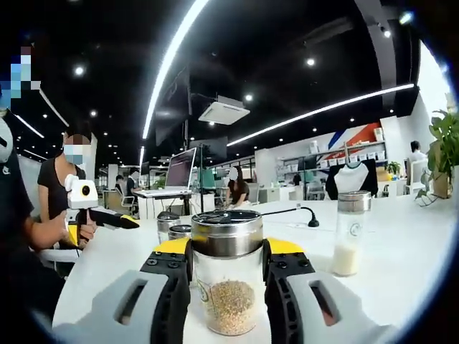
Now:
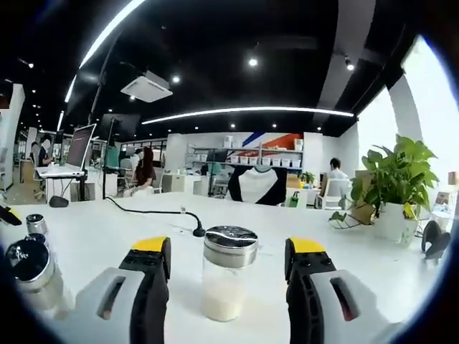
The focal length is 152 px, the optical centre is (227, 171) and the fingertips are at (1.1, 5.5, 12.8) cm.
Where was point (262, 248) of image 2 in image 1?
[364, 228]
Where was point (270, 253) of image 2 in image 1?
[373, 230]
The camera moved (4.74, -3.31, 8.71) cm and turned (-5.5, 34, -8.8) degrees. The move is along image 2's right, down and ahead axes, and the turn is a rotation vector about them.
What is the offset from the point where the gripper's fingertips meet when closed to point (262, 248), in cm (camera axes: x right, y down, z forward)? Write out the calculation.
Same point in image 1: (364, 228)
Lens distortion: too large to triangulate
Depth ≈ 33.7 cm
Right of the camera ≈ 8.7 cm
Down from the camera ≈ 19.1 cm
Offset = (right, down, depth) − fingertips = (8.7, 19.1, 33.7) − (1.1, 5.5, 12.8) = (7.6, 13.6, 20.9) cm
Would the fingertips close on that exact spot? no
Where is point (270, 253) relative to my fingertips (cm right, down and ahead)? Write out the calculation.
Same point in image 1: (373, 230)
Lens distortion: too large to triangulate
Depth ≈ 31.1 cm
Right of the camera ≈ 10.1 cm
Down from the camera ≈ 19.3 cm
Offset = (right, down, depth) − fingertips = (10.1, 19.3, 31.1) − (1.1, 5.5, 12.8) = (9.0, 13.8, 18.3) cm
Would the fingertips close on that exact spot? no
